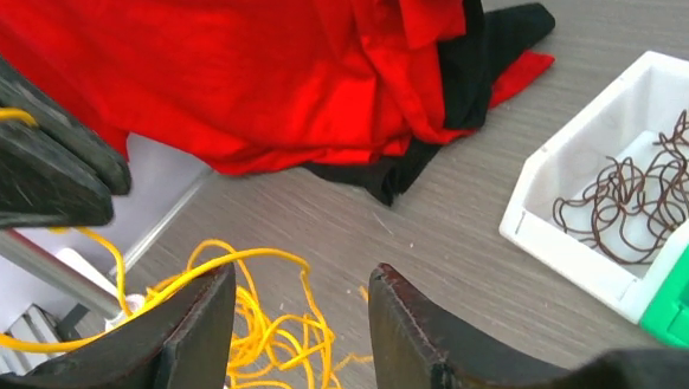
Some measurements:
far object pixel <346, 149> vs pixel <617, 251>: Pixel <346, 149>.
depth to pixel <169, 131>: 570 millimeters.
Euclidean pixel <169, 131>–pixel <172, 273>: 163 millimeters.
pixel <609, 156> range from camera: 454 millimeters.
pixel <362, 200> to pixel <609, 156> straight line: 229 millimeters.
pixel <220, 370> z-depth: 117 millimeters.
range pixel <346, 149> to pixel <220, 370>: 447 millimeters.
